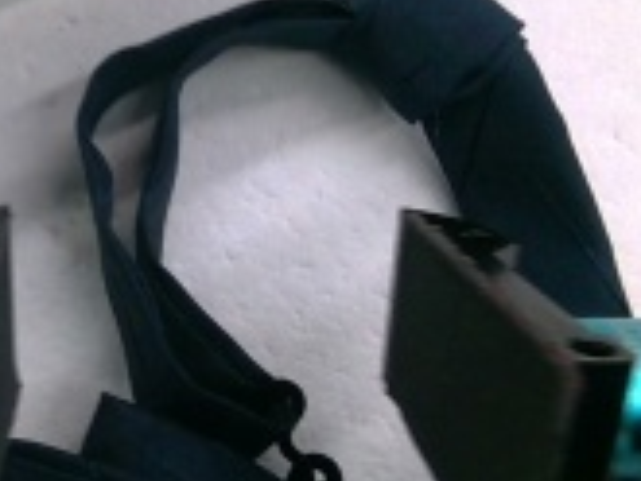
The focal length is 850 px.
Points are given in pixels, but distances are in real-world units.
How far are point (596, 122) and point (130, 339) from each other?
3.18 inches

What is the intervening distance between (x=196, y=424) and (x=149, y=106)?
0.049 m

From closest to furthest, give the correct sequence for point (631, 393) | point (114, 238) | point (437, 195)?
point (631, 393), point (114, 238), point (437, 195)

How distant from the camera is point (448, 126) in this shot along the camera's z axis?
0.128 metres

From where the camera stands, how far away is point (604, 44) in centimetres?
14.6

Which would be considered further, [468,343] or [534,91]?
[534,91]

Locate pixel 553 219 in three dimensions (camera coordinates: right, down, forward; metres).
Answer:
(0.031, -0.003, 0.127)

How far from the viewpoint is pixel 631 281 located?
0.459 feet

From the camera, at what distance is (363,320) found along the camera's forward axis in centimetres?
12.9

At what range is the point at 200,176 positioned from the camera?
12.7cm

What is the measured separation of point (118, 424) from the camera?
10.3 cm

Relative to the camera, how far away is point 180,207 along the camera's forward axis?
0.412ft

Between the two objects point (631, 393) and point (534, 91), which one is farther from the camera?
point (534, 91)

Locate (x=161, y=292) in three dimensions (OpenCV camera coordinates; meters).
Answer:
(-0.021, 0.007, 0.111)

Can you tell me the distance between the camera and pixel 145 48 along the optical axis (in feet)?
0.385

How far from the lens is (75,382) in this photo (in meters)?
0.117

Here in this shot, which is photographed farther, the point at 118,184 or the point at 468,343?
the point at 118,184

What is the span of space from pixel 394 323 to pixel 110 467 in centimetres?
3.8

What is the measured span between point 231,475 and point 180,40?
0.059 meters

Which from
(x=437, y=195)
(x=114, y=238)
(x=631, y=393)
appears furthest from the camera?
(x=437, y=195)

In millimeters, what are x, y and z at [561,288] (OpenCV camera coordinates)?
(33, 7, 130)

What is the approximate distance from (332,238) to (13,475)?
5.8 cm

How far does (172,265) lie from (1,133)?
0.033 m
